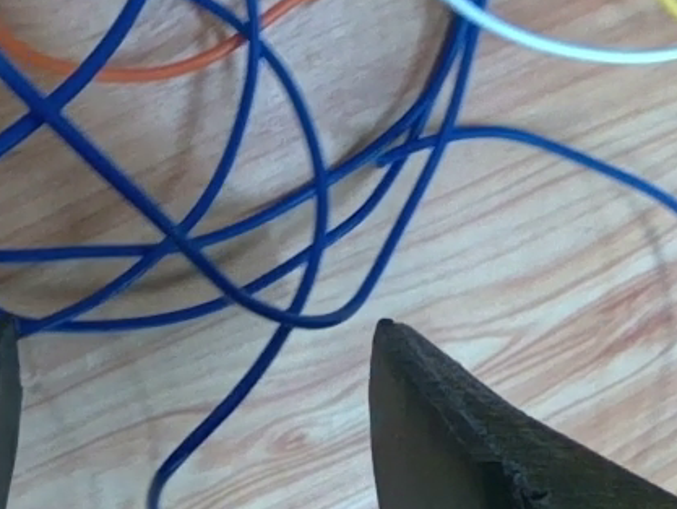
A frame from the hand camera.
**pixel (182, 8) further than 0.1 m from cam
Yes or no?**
yes

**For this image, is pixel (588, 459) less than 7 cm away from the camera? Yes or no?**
no

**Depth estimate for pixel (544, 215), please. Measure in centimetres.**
Around 18.7 cm.

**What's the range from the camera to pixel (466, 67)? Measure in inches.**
Looks like 6.3 in.

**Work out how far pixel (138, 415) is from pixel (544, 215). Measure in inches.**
They're about 3.0 in apart.

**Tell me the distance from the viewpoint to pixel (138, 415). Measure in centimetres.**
It's roughly 16.9 cm from the lens.

